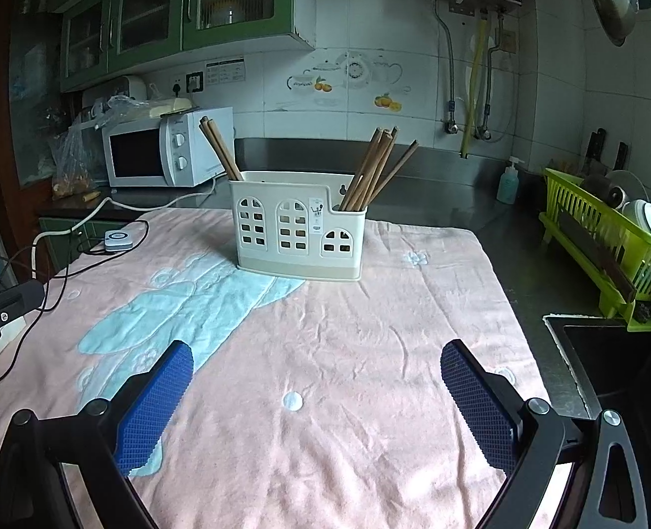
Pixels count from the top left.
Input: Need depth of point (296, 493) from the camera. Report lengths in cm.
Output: Around 19.1 cm.
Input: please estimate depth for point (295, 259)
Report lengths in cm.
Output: Around 44.7 cm.
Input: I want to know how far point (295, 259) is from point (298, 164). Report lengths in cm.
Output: Around 81.4 cm.
